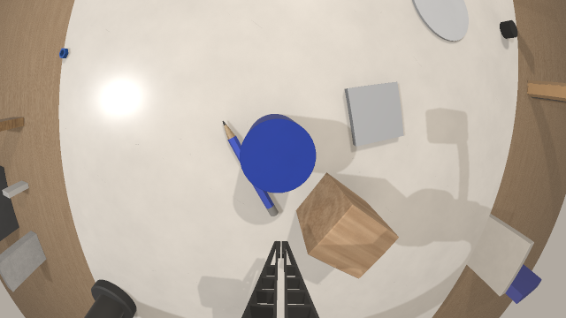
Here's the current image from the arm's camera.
Relative to where the hand is now, is the pencil left or right? Answer: left
gripper to the tile seen at column 374, row 113: go left or go right? Answer: right
Does the coaster seen at column 444, row 18 lie closer than 20 cm to the tips of the claw? Reply YES or NO. Answer: NO
How far is the fingertip position from the block seen at column 342, row 228 (cm)? Roughly is fine. Answer: 5 cm
